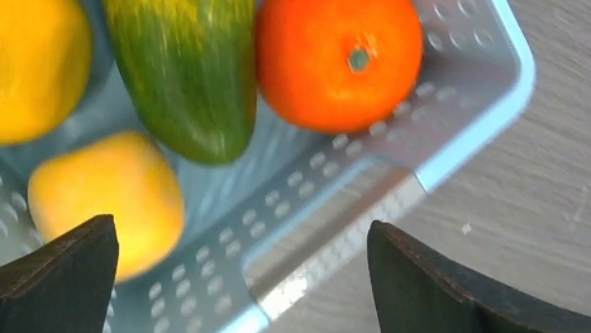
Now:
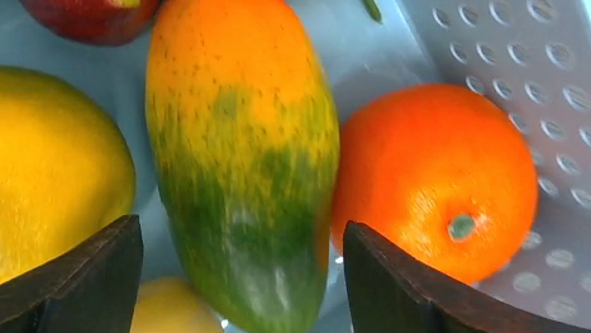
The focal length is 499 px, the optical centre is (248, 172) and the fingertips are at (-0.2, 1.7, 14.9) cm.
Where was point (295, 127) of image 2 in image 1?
out of view
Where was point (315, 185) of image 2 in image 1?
[234, 16]
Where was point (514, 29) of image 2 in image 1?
out of view
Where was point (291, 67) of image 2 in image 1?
out of view
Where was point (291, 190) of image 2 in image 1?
[213, 16]
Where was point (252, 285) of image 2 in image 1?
[190, 105]
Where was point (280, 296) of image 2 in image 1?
[213, 115]
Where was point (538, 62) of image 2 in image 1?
out of view
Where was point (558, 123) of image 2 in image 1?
out of view
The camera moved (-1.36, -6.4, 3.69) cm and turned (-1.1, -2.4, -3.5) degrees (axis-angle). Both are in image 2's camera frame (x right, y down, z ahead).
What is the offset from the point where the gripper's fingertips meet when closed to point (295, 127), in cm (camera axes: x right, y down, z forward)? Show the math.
In image 1: out of view, so can't triangulate
Depth ≈ 13.4 cm
Right of the camera = (x − centre x) × depth ÷ focal length = (295 − 248) × 13.4 ÷ 499 = 1.3 cm
Down from the camera = (y − centre y) × depth ÷ focal length = (127 − 172) × 13.4 ÷ 499 = -1.2 cm
Offset = (right, down, depth) − fingertips = (1.3, -1.2, 13.4) − (-0.2, 1.7, 14.9) = (1.5, -2.9, -1.5) cm
Between the fingers? no
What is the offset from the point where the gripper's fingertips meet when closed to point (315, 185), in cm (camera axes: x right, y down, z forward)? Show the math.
In image 1: (234, 16)
Lens distortion: small
With the camera's turn undone = (234, 16) rotated by (1.1, 2.4, 3.5) degrees = (265, 5)
Parallax in y = 5 − 185 = -180 px
Pixels from centre = 5 − 172 = -167 px
Depth = (focal length × move down − pixels from centre × move ahead) ÷ parallax = (499 × (-6.4) − (-167) × 3.69) ÷ (-180) = (-3193.6 − (-616.23)) ÷ (-180) = -2577.37 ÷ (-180) = 14.3 cm
Right of the camera = (x − centre x) × depth ÷ focal length = (315 − 248) × 14.3 ÷ 499 = 1.9 cm
Down from the camera = (y − centre y) × depth ÷ focal length = (185 − 172) × 14.3 ÷ 499 = 0.4 cm
Offset = (right, down, depth) − fingertips = (1.9, 0.4, 14.3) − (-0.2, 1.7, 14.9) = (2.1, -1.3, -0.6) cm
Between the fingers? maybe
